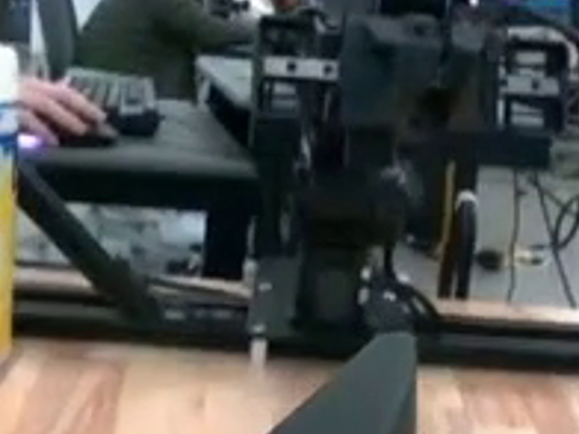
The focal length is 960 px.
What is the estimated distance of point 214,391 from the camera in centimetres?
66.2

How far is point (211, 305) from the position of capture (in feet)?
2.518

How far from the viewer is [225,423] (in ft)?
2.005

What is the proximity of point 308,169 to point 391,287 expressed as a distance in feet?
0.443

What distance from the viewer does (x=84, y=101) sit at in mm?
1201

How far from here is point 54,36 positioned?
3457 mm

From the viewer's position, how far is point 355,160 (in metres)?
0.668

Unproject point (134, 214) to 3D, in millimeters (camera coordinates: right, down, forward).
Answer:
(-173, -4, 1137)

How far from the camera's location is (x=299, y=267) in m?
0.739

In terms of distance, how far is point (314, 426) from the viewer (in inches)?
3.19

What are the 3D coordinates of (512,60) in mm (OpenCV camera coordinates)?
(131, -92, 549)

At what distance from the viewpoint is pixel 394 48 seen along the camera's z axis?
0.495 metres

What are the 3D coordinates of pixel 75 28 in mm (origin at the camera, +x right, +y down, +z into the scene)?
(-753, -680, 3569)
